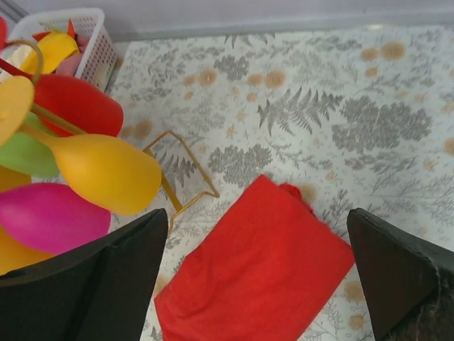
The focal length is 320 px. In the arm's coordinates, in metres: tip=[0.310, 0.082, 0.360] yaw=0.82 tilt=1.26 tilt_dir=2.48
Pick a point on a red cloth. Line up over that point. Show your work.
Red cloth: pixel (250, 290)
Going straight down, the gripper lands at: (326, 269)
Error right in the image ~ -0.110 m
Error up in the image ~ -0.026 m
Image right, in the arm's axes = (cos(yaw), sin(yaw)) = (cos(0.82), sin(0.82)) = (0.682, 0.731)
Image up, in the arm's axes = (-sin(yaw), cos(yaw)) = (-0.731, 0.682)
Move = error right * image right + error up * image up = -0.110 * (0.682, 0.731) + (-0.026) * (-0.731, 0.682) = (-0.056, -0.098) m
New position = tip + move = (0.310, 0.082) + (-0.056, -0.098) = (0.254, -0.016) m
Distance to move = sqrt((-0.056)**2 + (-0.098)**2) = 0.113 m
Lined up to begin with (within 0.02 m)? 0.113 >= 0.02, so no
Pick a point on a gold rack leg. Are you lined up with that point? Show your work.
Gold rack leg: pixel (180, 209)
Going straight down, the gripper lands at: (326, 269)
Error right in the image ~ -0.224 m
Error up in the image ~ 0.098 m
Image right, in the arm's axes = (cos(yaw), sin(yaw)) = (cos(0.82), sin(0.82)) = (0.682, 0.731)
Image up, in the arm's axes = (-sin(yaw), cos(yaw)) = (-0.731, 0.682)
Move = error right * image right + error up * image up = -0.224 * (0.682, 0.731) + 0.098 * (-0.731, 0.682) = (-0.224, -0.097) m
New position = tip + move = (0.310, 0.082) + (-0.224, -0.097) = (0.086, -0.015) m
Distance to move = sqrt((-0.224)**2 + (-0.097)**2) = 0.244 m
Lined up (within 0.02 m)? 0.244 >= 0.02, so no
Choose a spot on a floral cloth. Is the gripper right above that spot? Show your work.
Floral cloth: pixel (387, 121)
Going straight down, the gripper lands at: (326, 269)
Error right in the image ~ 0.115 m
Error up in the image ~ 0.233 m
Image right, in the arm's axes = (cos(yaw), sin(yaw)) = (cos(0.82), sin(0.82)) = (0.682, 0.731)
Image up, in the arm's axes = (-sin(yaw), cos(yaw)) = (-0.731, 0.682)
Move = error right * image right + error up * image up = 0.115 * (0.682, 0.731) + 0.233 * (-0.731, 0.682) = (-0.092, 0.243) m
New position = tip + move = (0.310, 0.082) + (-0.092, 0.243) = (0.218, 0.325) m
Distance to move = sqrt((-0.092)**2 + 0.243**2) = 0.260 m
Lined up (within 0.02 m)? 0.260 >= 0.02, so no
